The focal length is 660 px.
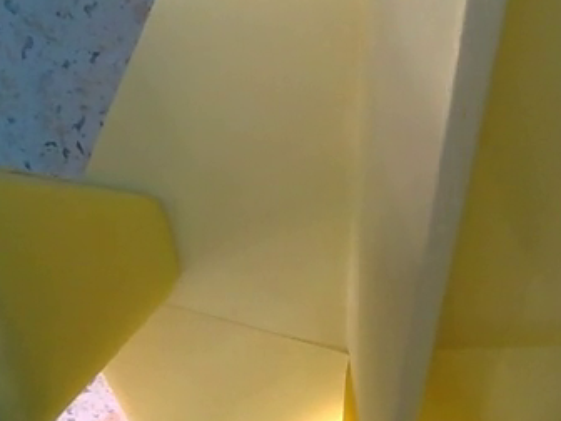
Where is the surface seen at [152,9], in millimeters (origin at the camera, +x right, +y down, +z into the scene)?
(-25, -39, 135)

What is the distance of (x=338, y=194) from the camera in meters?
0.124

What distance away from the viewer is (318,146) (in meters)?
0.125

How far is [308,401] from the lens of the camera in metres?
0.126

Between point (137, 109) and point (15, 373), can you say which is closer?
point (15, 373)

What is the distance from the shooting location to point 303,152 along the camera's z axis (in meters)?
0.127

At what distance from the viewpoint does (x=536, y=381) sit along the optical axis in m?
0.102

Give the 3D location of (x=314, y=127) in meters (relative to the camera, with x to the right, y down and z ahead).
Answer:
(0.007, -0.015, 0.125)

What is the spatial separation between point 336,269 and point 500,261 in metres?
0.033

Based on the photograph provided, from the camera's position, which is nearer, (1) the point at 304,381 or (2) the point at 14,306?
(2) the point at 14,306

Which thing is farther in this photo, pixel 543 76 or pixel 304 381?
pixel 304 381

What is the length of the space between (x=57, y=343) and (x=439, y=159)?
5.4 cm

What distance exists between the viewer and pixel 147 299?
0.108m

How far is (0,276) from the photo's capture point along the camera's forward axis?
7.6cm

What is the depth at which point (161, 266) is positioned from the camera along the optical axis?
0.381 feet

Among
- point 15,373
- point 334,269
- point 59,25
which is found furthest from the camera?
point 59,25

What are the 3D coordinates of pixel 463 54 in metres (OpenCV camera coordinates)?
(0.023, -0.020, 0.083)

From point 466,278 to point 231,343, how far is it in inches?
2.03

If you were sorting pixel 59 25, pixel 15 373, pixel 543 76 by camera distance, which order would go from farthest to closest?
pixel 59 25
pixel 543 76
pixel 15 373

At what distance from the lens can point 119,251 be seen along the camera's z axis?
0.332 feet

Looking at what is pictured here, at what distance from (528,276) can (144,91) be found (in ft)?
0.275

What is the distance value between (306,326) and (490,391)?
0.127 ft

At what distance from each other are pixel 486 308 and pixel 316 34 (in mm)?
59
